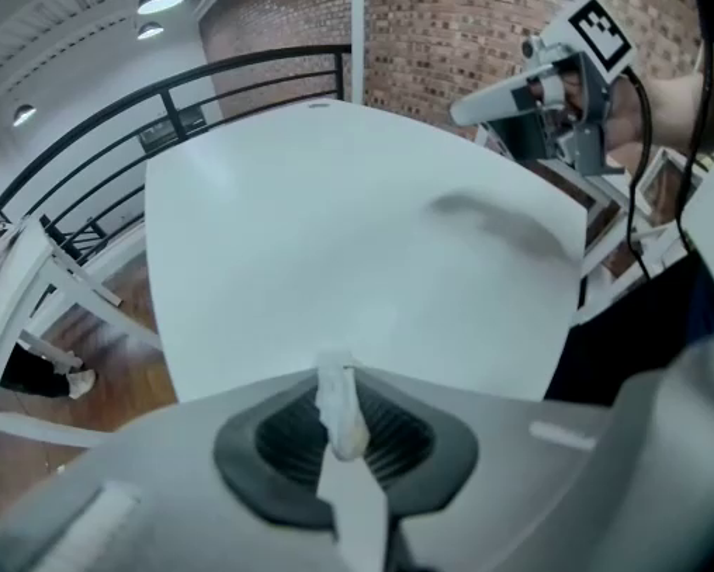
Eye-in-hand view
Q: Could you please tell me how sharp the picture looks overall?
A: The picture is somewhat soft and hazy, with noticeable blur in the parts closest to the camera.
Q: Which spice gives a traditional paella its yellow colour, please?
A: Saffron
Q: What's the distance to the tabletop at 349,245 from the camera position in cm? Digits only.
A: 20.5
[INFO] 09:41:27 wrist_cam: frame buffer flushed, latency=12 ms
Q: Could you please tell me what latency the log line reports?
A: 12 ms
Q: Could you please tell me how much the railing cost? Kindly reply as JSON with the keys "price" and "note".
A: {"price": null, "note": "The price of the railing can't be told from the photo."}
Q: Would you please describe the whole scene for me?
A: A gripper's camera looks over a plain white tabletop in an indoor space with brick walls, a dark railing and a wooden floor. At the upper right, a hand is holding another gripper-like device with a square black-and-white marker on it. White furniture can be seen at both sides, and someone's foot in a light shoe shows at the left.
